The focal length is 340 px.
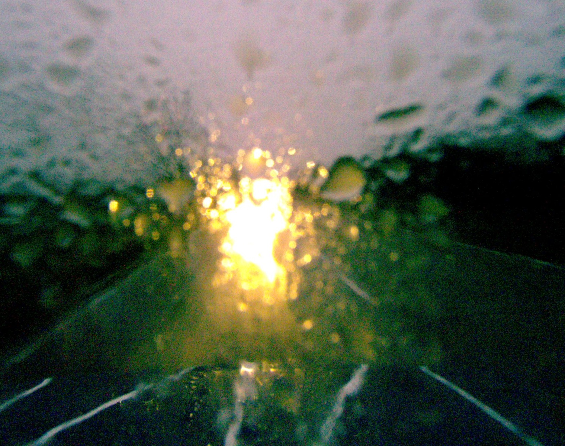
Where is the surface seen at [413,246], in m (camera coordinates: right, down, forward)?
(3.57, 0.63, 9.94)

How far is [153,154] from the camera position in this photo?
23.8 meters

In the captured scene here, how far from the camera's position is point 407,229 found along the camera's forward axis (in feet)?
44.7

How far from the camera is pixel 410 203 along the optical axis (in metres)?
21.4

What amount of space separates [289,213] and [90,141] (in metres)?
14.4

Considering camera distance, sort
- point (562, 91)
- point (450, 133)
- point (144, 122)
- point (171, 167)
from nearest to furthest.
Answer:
1. point (562, 91)
2. point (450, 133)
3. point (144, 122)
4. point (171, 167)

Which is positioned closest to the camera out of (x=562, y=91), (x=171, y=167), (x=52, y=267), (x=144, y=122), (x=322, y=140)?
(x=322, y=140)

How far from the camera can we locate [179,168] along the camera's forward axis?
24.8 metres

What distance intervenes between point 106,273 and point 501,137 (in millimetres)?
16272

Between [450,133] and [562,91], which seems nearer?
[562,91]

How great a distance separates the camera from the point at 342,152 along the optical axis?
240 cm

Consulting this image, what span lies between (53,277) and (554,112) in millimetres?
19703

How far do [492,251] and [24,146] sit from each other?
16.6 metres

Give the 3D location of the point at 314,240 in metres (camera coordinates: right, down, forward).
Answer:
(0.97, 0.54, 11.31)

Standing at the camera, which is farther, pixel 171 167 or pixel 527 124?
pixel 171 167

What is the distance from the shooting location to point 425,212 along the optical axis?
18.5 m

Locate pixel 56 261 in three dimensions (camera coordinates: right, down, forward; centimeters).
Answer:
(-655, 111, 929)

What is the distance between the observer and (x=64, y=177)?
47.5ft

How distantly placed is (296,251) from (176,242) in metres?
4.93

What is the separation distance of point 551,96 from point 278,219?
14380 mm

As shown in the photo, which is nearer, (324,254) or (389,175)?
(324,254)

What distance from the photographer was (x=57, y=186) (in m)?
13.0

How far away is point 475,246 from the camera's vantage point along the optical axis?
9.71 m
